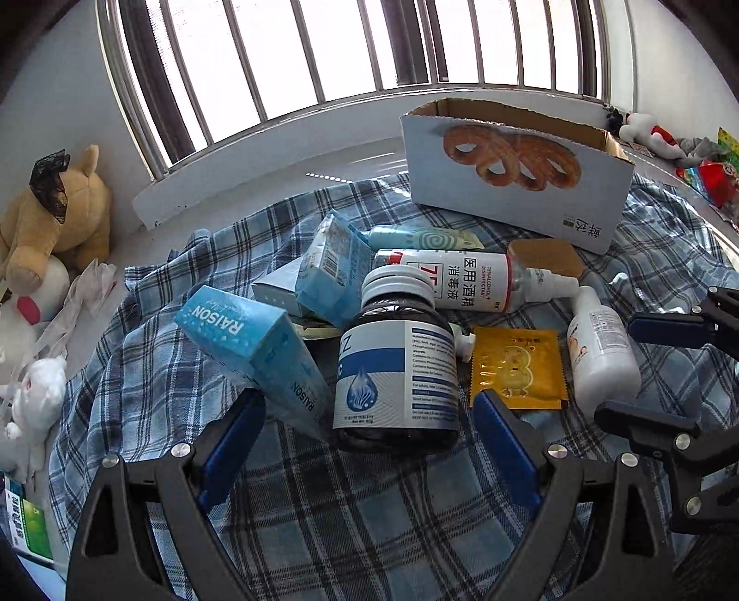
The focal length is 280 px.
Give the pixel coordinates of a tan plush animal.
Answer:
(56,222)

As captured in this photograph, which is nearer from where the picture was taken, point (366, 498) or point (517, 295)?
point (366, 498)

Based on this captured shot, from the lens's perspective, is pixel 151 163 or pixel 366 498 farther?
pixel 151 163

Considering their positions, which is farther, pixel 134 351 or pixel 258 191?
pixel 258 191

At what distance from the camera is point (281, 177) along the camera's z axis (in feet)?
1.431

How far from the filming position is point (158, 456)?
12.6 cm

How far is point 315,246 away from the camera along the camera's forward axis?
0.518 feet

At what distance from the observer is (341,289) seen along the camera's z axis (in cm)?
14.9

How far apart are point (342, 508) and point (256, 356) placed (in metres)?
0.095

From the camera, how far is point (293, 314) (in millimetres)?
175

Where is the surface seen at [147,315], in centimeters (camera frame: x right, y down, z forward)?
(-24.3, 0.4, 24.0)

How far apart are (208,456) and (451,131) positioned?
26.0 cm

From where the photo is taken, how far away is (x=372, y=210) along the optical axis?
0.292m

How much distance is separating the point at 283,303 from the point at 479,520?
17.0 cm

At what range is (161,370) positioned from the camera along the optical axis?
0.186m

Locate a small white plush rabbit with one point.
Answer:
[39,393]

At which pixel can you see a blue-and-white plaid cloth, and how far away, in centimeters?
[324,509], 12.0 centimeters

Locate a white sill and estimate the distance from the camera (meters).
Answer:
(259, 167), 0.465 meters

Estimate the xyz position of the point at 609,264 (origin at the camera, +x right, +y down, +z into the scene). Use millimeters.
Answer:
(207, -42, 177)

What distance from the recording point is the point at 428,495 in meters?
0.116

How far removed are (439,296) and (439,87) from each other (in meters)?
0.544
